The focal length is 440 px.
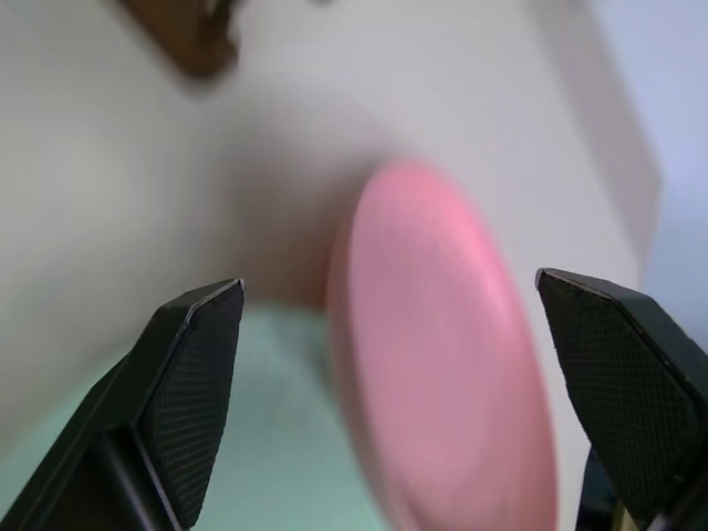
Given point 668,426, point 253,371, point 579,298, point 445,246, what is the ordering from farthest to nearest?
point 445,246
point 253,371
point 579,298
point 668,426

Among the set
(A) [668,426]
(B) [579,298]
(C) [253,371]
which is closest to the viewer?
(A) [668,426]

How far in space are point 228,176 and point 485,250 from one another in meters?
0.166

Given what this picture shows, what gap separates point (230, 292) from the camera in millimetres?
93

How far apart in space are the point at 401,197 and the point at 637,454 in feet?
0.567

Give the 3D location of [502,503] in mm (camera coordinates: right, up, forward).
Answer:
(80, -124, 224)

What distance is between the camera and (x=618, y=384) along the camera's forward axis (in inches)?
2.85

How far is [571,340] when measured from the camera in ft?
0.290

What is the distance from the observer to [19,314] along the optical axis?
0.422 ft

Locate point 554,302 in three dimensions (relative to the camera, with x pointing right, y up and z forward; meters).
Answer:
(0.045, -0.008, 0.095)

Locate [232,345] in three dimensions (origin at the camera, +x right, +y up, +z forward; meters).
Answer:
(-0.025, -0.017, 0.093)

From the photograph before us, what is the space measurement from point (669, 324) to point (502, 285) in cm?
21.2

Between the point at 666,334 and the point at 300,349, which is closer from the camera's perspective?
the point at 666,334

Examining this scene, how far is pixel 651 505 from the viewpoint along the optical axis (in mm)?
66

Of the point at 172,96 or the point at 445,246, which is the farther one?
the point at 445,246

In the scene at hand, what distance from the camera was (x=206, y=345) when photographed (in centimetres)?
7.7

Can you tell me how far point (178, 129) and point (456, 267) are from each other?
6.43 inches

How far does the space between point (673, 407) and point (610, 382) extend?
1.4cm

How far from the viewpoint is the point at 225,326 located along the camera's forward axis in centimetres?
8.8

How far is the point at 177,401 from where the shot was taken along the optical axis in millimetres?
65

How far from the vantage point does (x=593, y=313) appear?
0.080 m

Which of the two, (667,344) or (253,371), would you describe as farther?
(253,371)

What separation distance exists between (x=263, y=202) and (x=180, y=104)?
5.1cm
